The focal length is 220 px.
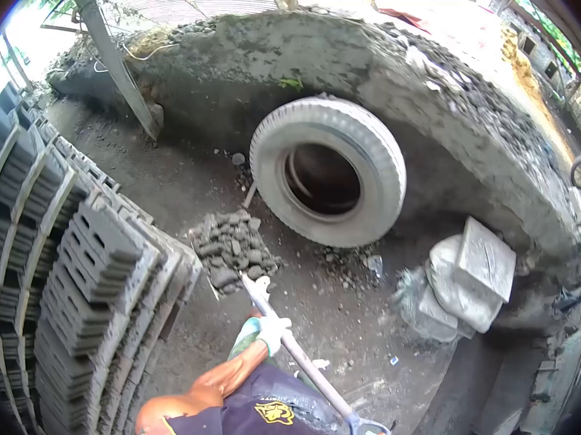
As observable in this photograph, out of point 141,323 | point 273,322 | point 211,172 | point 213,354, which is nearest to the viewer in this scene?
point 273,322

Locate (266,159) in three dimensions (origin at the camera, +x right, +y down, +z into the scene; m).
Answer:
(-0.114, -0.278, 1.050)

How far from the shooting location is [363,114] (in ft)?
2.433

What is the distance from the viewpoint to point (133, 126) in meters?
1.444

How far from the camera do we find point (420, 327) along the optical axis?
1.065 meters

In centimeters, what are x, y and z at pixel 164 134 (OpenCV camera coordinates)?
(-96.2, -63.7, 142.4)

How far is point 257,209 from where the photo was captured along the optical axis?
1.333m

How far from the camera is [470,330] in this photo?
0.843 metres

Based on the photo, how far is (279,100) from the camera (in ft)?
3.259

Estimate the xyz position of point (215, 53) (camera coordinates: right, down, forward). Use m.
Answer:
(-0.377, -0.828, 0.853)

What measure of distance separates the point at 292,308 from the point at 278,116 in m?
0.991

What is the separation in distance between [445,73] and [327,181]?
87.7 cm

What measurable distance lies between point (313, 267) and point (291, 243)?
187 millimetres

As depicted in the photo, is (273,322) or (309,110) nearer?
(273,322)

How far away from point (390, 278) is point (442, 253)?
363 mm

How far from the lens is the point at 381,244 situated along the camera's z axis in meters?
1.200

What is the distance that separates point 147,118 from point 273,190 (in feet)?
3.718

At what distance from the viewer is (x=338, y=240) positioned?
1.150 m

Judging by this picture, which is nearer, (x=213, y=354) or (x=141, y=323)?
(x=141, y=323)

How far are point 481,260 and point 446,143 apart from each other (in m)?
0.587

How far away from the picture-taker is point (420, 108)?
27.77 inches

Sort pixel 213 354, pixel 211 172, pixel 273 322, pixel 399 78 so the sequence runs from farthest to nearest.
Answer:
pixel 211 172, pixel 213 354, pixel 399 78, pixel 273 322

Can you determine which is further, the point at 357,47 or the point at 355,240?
the point at 355,240
